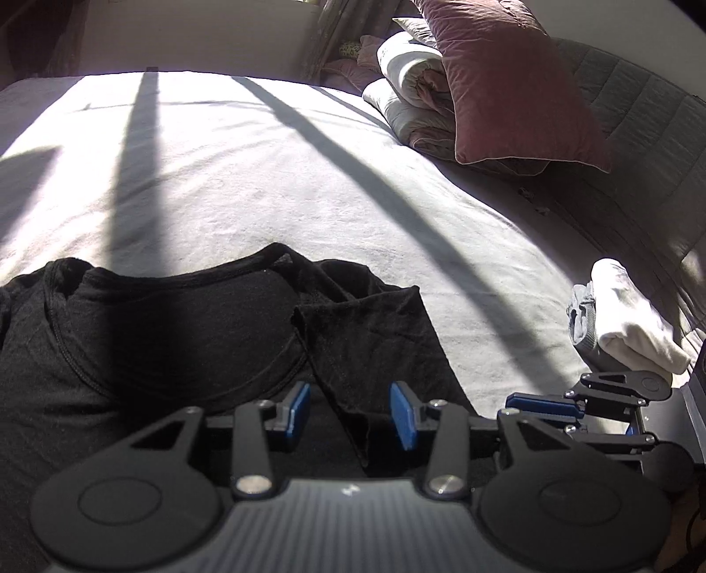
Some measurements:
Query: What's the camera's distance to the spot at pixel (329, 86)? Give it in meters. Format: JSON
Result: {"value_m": 1.626}
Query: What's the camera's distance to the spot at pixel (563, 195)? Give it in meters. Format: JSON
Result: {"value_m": 0.786}
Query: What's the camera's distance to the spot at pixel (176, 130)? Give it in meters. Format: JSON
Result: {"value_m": 0.436}
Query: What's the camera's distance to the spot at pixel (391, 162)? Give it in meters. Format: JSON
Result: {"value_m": 0.585}
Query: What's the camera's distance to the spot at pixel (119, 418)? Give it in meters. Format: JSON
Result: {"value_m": 0.143}
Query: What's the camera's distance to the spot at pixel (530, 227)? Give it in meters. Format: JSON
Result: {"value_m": 0.601}
